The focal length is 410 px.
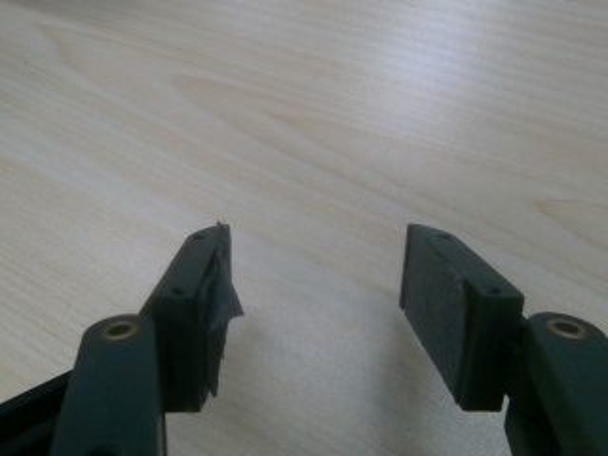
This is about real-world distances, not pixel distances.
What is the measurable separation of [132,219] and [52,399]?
5.08 inches

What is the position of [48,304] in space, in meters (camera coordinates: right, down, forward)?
(-0.104, 0.031, 0.162)

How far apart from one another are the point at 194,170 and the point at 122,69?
89 mm

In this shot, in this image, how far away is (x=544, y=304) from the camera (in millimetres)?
158

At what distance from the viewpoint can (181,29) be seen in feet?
0.80

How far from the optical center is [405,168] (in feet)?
0.62

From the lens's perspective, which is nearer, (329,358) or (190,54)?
(329,358)

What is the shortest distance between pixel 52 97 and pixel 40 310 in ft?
0.41

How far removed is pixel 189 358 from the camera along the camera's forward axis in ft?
0.24

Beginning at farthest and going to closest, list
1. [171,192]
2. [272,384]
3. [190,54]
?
[190,54] > [171,192] > [272,384]

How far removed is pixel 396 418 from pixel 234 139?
0.14m

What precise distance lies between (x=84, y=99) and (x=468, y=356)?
0.742 feet

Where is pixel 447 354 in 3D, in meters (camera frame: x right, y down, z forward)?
(0.028, 0.025, 0.084)

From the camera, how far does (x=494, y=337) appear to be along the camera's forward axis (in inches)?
2.91

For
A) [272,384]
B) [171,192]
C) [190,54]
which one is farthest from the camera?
[190,54]

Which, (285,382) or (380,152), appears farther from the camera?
(380,152)

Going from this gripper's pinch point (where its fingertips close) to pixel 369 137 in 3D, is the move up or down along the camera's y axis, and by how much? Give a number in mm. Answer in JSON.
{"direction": "up", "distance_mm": 50}

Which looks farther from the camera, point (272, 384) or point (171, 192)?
point (171, 192)

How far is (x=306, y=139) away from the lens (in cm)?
19.9

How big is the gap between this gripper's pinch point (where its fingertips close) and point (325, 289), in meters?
0.05

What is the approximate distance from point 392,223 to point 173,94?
134 millimetres

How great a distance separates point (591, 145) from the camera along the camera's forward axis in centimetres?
19.3

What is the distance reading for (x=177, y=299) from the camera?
7.0 cm

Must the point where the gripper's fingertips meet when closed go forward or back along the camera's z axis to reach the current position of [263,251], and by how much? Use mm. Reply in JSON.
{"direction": "forward", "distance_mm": 58}

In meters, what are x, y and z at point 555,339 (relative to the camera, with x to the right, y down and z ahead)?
(0.039, 0.017, 0.067)

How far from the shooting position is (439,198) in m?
0.18

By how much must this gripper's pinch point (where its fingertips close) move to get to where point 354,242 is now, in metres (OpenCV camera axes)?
(0.018, -0.001, 0.059)
